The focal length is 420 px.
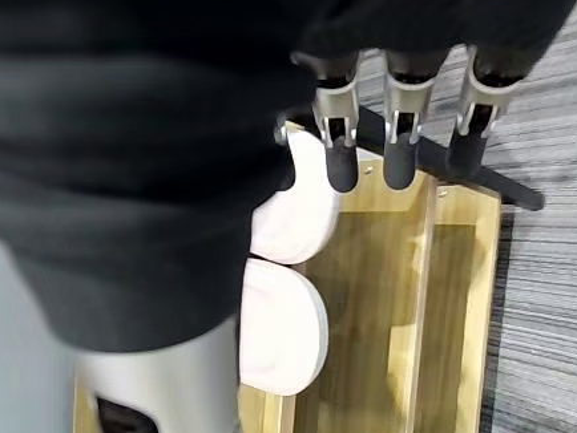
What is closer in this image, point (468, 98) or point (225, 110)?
point (225, 110)

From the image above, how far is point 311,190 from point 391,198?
18.9 centimetres

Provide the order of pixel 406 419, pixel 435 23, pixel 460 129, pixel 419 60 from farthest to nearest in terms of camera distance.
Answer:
pixel 406 419
pixel 460 129
pixel 419 60
pixel 435 23

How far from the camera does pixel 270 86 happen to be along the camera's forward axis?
0.177ft

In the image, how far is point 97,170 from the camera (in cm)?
4.7

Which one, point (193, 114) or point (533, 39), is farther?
point (533, 39)

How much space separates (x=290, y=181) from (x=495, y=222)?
1.859 feet

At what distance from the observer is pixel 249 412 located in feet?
1.147

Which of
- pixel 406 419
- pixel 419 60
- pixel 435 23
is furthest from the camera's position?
pixel 406 419

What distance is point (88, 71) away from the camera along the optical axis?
43mm

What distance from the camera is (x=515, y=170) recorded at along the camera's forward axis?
0.639 metres

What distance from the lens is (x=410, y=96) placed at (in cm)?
14.6

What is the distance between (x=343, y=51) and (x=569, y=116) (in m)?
0.656

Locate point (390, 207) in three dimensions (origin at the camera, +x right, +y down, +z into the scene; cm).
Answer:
(11.1, -0.9, 45.1)

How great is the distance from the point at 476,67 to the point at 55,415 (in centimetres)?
46.6

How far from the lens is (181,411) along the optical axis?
0.191ft

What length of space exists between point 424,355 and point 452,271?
0.132 metres

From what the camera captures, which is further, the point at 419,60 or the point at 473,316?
the point at 473,316

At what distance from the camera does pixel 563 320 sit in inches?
21.95

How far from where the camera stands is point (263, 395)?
339 millimetres

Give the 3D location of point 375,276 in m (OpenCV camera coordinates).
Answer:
(0.097, 0.067, 0.452)

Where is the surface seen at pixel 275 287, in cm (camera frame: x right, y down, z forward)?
(-0.9, 5.2, 30.4)

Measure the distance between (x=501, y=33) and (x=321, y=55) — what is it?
31mm
